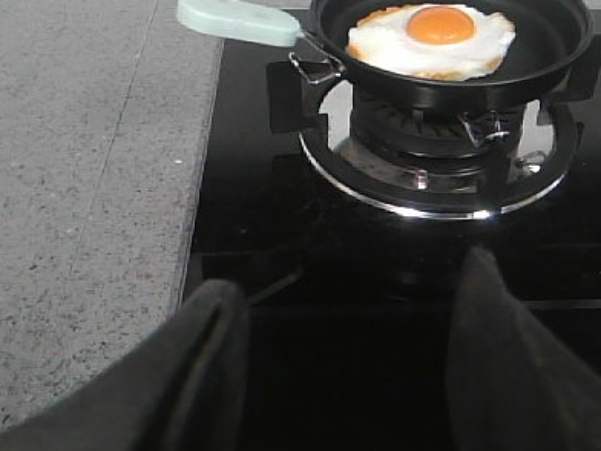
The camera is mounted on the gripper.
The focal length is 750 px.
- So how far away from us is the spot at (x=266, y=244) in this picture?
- 0.415 m
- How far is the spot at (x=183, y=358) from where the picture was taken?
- 0.095 m
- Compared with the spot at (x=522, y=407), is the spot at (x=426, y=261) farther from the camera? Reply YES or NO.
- YES
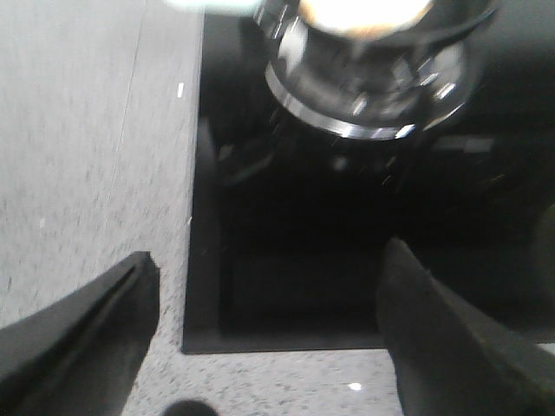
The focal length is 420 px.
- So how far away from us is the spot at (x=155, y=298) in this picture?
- 0.113 m
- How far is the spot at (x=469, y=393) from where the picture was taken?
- 0.076 m
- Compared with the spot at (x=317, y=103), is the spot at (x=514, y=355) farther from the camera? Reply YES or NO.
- NO
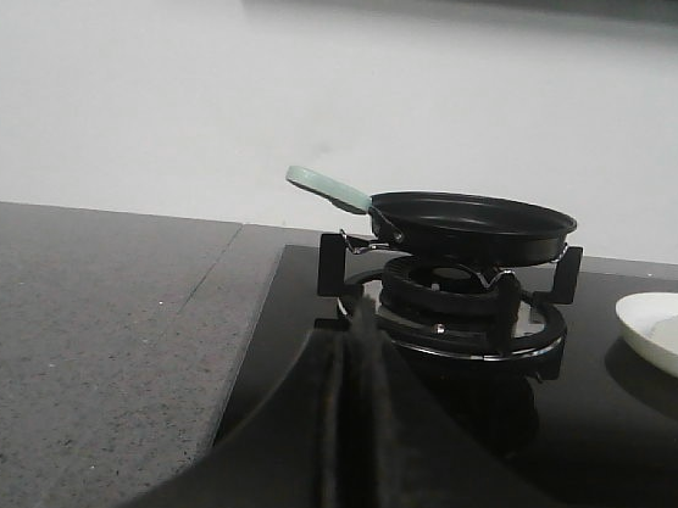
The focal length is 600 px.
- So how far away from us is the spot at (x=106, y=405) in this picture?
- 0.326 m
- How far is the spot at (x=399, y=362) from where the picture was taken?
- 0.104 m
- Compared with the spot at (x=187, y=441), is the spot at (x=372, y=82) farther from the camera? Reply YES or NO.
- YES
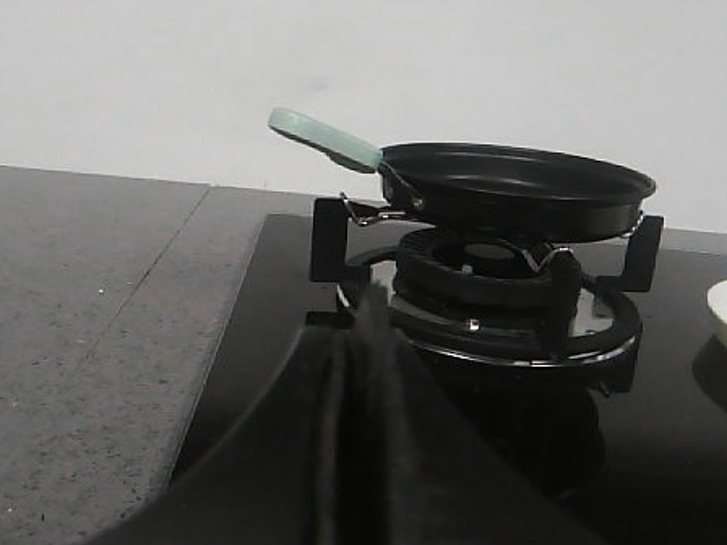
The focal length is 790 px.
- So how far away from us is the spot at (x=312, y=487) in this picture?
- 0.077 m
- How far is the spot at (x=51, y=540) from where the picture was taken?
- 0.265 m
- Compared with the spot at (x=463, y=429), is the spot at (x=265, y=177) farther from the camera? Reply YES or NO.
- YES
